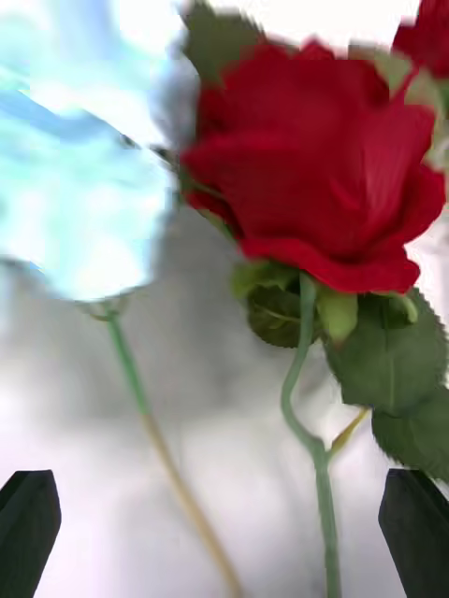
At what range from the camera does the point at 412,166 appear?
0.328 feet

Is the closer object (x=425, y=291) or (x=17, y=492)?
(x=17, y=492)

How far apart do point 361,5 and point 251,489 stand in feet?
1.068

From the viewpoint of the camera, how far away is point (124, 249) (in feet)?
0.259

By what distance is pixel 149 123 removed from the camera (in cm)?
9.2

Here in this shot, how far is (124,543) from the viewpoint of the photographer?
0.491 ft

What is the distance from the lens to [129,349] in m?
0.172

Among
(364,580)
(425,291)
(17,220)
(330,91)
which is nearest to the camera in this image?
(17,220)

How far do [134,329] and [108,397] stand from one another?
0.033 m

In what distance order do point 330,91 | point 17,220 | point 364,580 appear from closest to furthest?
point 17,220, point 330,91, point 364,580

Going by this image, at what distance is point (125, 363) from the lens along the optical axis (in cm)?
16.8

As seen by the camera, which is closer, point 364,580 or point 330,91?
point 330,91

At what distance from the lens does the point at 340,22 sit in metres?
0.254

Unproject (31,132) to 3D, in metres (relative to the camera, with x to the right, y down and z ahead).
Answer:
(-0.042, -0.037, 0.079)

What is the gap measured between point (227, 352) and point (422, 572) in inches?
4.31

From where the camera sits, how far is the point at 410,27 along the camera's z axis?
8.17 inches

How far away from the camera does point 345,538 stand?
161mm

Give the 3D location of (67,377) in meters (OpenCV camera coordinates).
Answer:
(-0.070, 0.036, 0.165)

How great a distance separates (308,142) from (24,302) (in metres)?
0.145

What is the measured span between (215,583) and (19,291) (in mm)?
155

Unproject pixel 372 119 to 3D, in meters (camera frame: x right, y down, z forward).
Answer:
(0.038, -0.046, 0.092)

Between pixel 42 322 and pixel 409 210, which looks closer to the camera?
pixel 409 210
